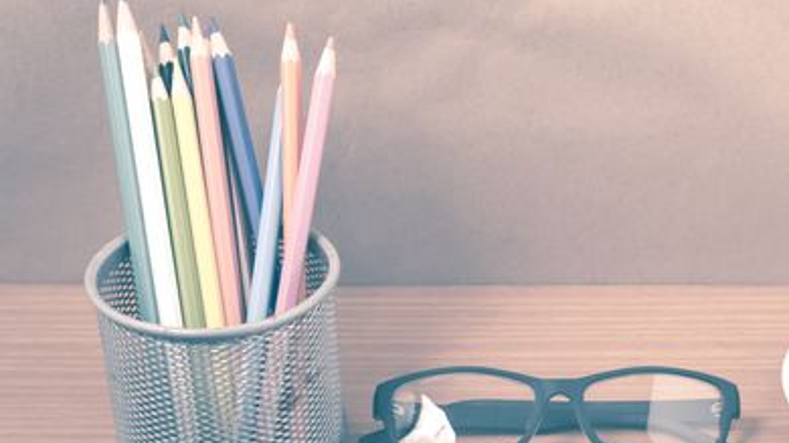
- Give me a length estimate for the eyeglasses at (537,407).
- about 14.7cm
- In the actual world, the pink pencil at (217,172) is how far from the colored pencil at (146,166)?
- about 2.6cm
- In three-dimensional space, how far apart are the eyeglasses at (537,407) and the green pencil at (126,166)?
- about 19.6cm
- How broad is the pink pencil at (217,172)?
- about 0.7cm
